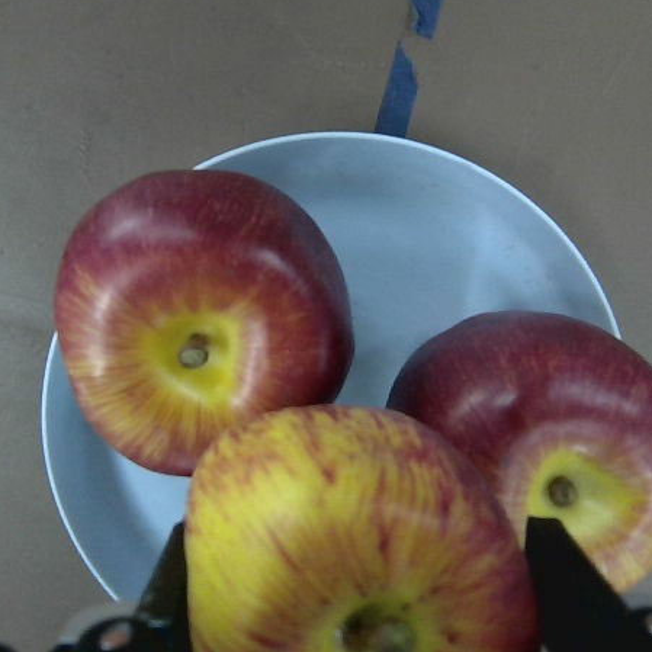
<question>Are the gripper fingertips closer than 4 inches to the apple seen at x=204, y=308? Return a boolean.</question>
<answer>true</answer>
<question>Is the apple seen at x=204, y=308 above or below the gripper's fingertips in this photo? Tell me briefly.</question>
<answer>The apple seen at x=204, y=308 appears above the gripper's fingertips in the photo.</answer>
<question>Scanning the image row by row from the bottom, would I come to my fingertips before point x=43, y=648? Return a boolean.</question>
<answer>False.</answer>
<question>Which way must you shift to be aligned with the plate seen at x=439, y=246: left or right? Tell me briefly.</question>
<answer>Right, I think.</answer>
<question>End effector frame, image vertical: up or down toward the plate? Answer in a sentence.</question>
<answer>Move the hand up.</answer>
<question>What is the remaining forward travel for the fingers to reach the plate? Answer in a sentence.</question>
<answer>It's 2.2 inches.</answer>
